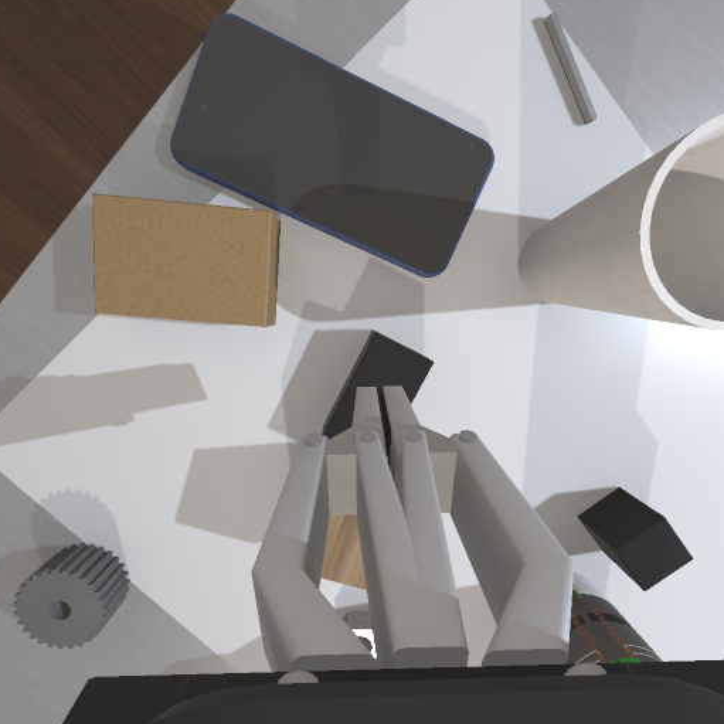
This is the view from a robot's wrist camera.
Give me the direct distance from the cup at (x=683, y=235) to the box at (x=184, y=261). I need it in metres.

approx 0.229 m

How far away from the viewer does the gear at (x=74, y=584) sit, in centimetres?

Maybe 19.2 cm.

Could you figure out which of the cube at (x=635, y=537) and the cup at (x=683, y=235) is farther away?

The cube lies farther out.

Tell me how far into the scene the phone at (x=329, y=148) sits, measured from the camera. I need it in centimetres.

About 17.2 cm from the camera.

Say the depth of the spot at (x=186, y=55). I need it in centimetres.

I'd estimate 91.8 cm.

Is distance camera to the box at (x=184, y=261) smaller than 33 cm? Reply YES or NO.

YES

